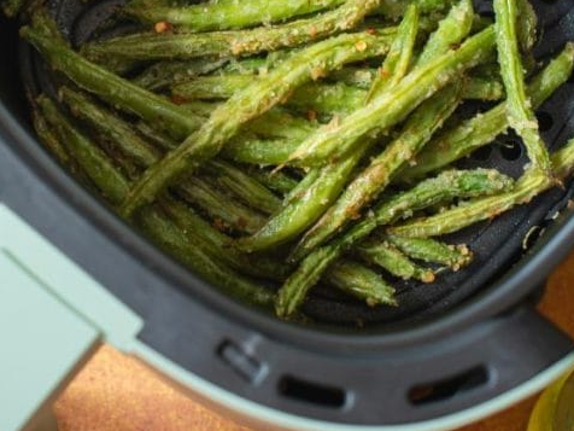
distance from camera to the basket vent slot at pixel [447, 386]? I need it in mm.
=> Approx. 427 mm
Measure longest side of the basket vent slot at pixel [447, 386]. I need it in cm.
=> Approx. 2.0 cm
